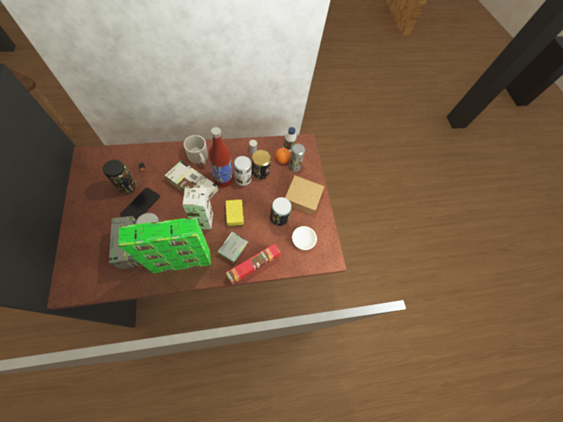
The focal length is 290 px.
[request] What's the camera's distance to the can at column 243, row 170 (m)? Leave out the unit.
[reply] 1.099
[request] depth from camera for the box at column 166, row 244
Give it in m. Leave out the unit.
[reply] 0.797
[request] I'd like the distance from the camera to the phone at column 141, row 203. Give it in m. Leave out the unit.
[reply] 1.122
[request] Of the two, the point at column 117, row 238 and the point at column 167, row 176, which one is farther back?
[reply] point at column 167, row 176
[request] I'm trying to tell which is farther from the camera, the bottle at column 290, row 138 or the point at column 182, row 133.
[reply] point at column 182, row 133
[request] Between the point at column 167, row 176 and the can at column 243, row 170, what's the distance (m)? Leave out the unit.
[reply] 0.306
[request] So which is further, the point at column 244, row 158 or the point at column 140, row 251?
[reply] point at column 244, row 158
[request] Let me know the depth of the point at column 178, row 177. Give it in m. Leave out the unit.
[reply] 1.147
